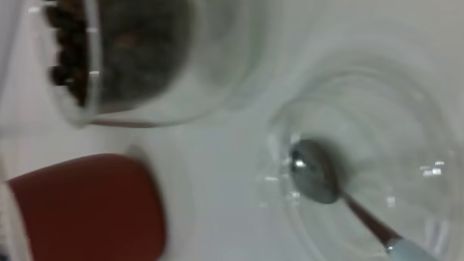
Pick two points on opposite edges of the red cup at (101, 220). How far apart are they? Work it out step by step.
Actual size ~ 8.6 cm
Endpoints: (27, 238), (162, 207)
Size in the image = sqrt((162 - 27)**2 + (238 - 207)**2) = 139 px
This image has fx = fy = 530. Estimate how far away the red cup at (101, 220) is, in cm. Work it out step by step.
Depth = focal length * actual size / size in the image = 530 * 8.6 / 139 = 32.8 cm
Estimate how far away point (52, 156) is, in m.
0.619
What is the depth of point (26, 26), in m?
0.611
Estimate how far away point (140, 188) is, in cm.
36.6
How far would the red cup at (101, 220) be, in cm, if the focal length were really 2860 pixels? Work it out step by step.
Depth = focal length * actual size / size in the image = 2860 * 8.6 / 139 = 176.9 cm
